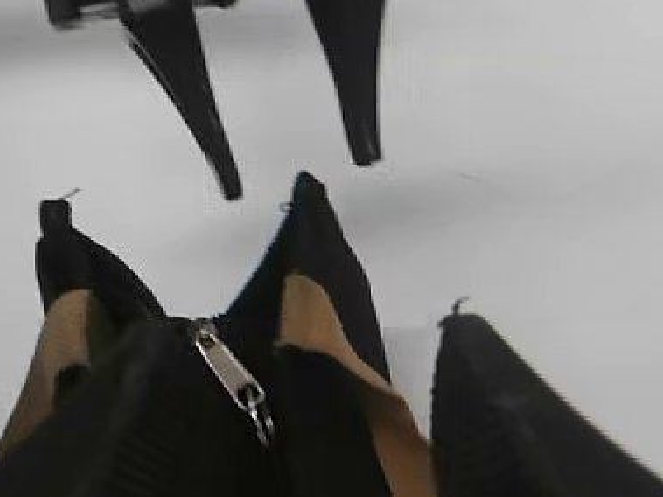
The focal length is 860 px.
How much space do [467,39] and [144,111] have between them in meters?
0.238

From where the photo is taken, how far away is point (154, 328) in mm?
113

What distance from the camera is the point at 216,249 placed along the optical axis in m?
0.524

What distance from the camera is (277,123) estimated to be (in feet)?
1.893

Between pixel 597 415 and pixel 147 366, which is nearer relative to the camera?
pixel 147 366

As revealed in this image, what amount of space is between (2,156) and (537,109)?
36.0cm

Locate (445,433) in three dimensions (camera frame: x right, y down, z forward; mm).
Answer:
(15, 24, 114)

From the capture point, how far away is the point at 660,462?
461 mm

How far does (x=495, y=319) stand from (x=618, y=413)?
3.24 inches

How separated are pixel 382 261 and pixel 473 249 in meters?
0.057

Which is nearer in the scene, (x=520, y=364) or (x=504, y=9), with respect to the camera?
(x=520, y=364)

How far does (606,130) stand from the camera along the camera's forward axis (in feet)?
1.905

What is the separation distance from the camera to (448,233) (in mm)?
534

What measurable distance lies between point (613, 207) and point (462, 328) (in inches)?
18.18

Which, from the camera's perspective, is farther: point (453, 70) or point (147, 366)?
point (453, 70)

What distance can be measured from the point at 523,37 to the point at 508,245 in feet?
0.596

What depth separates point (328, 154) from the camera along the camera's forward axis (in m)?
0.564

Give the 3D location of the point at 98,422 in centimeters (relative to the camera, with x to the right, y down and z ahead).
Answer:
(-2.4, 1.8, 8.9)

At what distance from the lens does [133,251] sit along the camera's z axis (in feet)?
1.716

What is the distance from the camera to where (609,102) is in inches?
23.37

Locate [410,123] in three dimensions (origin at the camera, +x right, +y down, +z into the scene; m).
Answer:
(0.053, -0.085, 0.580)

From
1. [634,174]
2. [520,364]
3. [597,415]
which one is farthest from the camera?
[634,174]

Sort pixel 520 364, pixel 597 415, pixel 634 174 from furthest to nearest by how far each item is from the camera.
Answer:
pixel 634 174
pixel 597 415
pixel 520 364
